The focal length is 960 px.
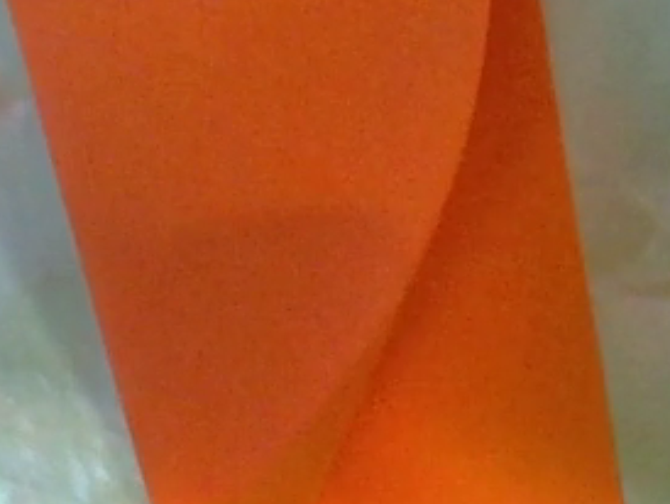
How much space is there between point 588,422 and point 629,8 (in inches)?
1.63

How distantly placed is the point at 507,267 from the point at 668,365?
1.9 centimetres

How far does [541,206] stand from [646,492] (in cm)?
3.1

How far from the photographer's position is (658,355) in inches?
3.58

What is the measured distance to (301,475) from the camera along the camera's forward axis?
0.434ft

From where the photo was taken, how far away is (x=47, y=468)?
0.744ft

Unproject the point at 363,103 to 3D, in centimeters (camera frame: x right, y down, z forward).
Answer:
(0.3, -1.7, 11.0)

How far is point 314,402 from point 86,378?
7.6cm

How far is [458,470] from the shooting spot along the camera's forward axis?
4.56 inches

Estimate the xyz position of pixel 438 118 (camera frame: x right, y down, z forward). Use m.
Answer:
(0.011, -0.014, 0.102)

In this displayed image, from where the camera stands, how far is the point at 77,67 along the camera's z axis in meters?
0.154

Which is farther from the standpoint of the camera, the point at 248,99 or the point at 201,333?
the point at 201,333

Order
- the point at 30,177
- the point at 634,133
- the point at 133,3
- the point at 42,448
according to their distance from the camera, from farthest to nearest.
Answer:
the point at 42,448
the point at 30,177
the point at 133,3
the point at 634,133

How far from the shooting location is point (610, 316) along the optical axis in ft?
0.308

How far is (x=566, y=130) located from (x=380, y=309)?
36mm

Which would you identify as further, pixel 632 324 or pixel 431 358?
pixel 431 358

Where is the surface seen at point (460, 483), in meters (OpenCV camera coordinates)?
(0.015, 0.028, 0.116)

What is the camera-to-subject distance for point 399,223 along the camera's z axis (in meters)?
0.111

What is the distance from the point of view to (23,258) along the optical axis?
196 mm

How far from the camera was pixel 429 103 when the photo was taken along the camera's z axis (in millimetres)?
102

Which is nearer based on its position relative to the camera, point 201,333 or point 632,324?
point 632,324

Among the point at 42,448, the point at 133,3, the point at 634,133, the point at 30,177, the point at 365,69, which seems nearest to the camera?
the point at 634,133
